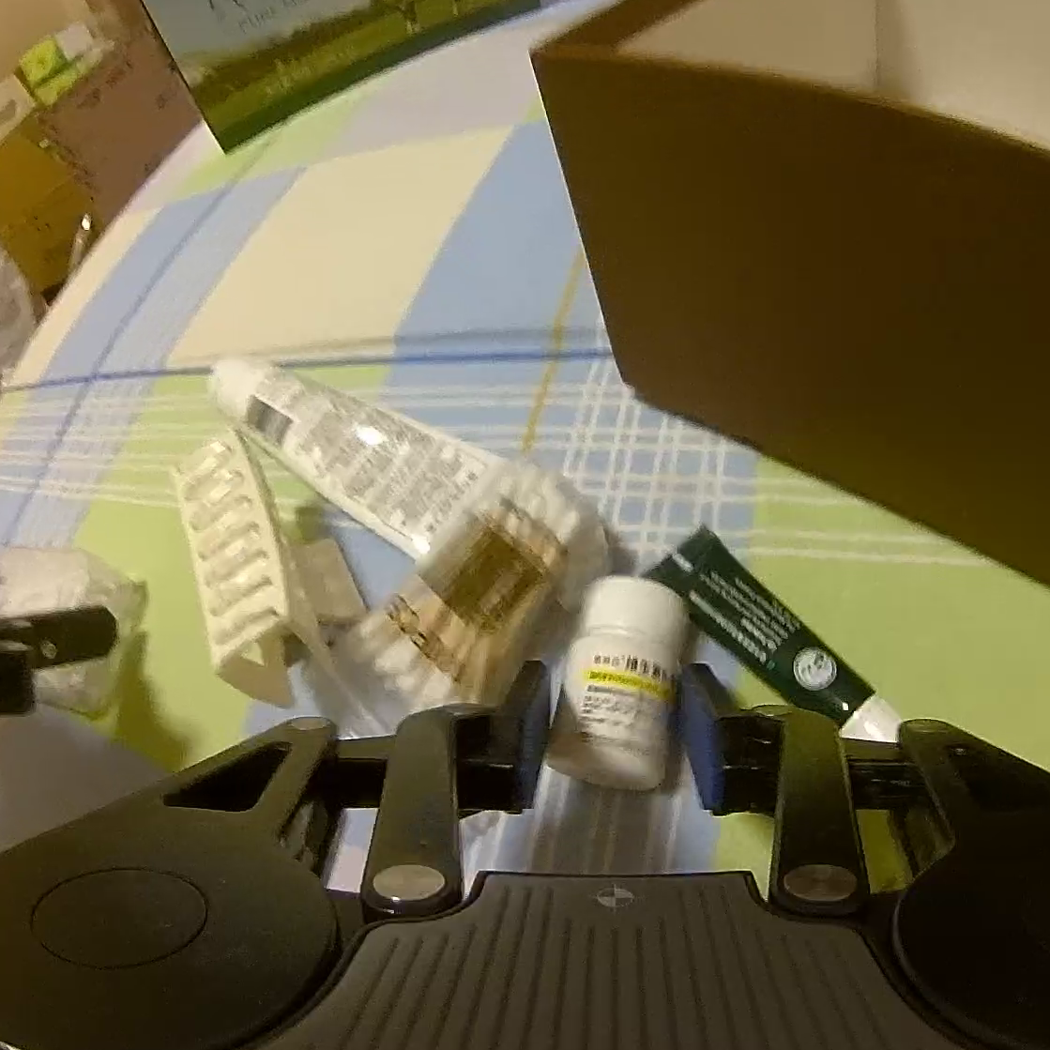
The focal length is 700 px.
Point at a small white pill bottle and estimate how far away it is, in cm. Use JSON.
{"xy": [623, 677], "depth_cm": 15.1}
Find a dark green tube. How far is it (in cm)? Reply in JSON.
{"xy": [761, 626], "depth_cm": 16.6}
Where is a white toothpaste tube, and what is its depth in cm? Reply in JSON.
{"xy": [353, 459], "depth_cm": 22.1}
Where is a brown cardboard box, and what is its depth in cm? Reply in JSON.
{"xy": [972, 312], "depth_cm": 11.5}
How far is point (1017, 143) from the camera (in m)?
0.083
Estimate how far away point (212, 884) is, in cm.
5.1
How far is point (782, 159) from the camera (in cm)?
11.5
